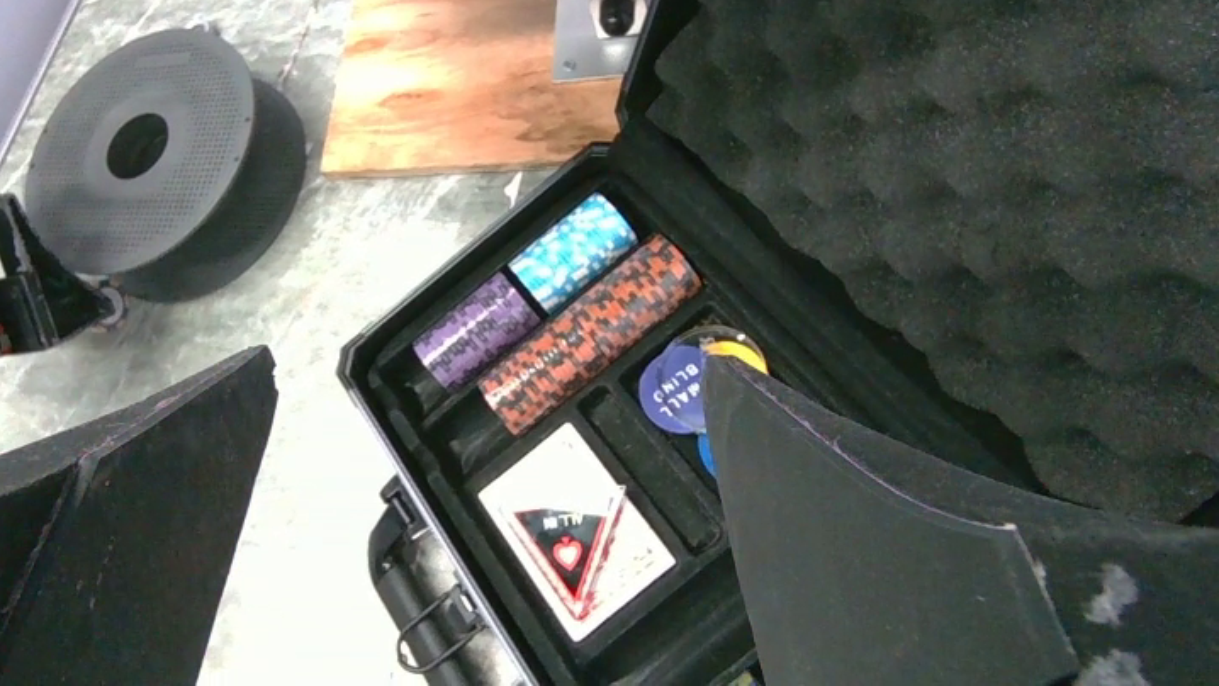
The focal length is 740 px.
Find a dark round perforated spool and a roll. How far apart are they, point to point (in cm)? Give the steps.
Dark round perforated spool: pixel (167, 167), depth: about 51.3 cm
Roll: pixel (635, 296), depth: about 40.1 cm
Gap across the image: about 32.0 cm
Depth gap = 51.3 - 40.1 = 11.2 cm
Total distance = sqrt(gap across the image^2 + depth gap^2) = sqrt(32.0^2 + 11.2^2) = 33.9 cm
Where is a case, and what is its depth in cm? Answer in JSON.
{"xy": [936, 481], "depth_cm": 8.2}
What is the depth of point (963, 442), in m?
0.314
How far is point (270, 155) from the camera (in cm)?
53.1
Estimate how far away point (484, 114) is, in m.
0.514
